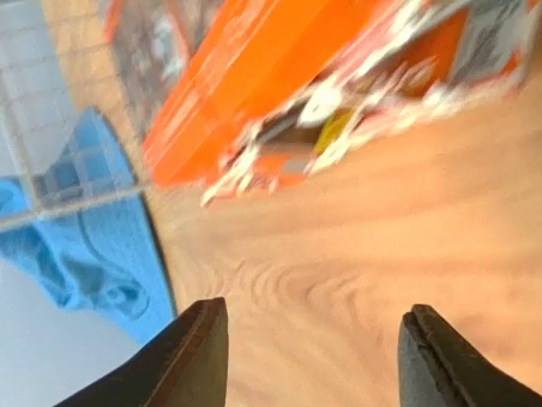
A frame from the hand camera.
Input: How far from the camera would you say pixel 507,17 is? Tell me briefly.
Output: The camera's distance to pixel 507,17 comes out to 13.7cm.
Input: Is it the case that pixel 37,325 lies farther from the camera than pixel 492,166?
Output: yes
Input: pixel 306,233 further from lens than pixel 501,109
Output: yes
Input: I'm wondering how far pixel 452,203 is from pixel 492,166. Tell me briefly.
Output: Going straight from pixel 492,166 to pixel 452,203 covers 2.1cm.
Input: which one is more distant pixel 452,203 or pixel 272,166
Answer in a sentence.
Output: Between pixel 452,203 and pixel 272,166, the more distant from the lens is pixel 272,166.
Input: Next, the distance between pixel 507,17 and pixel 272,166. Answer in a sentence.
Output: The actual distance between pixel 507,17 and pixel 272,166 is close to 10.4cm.
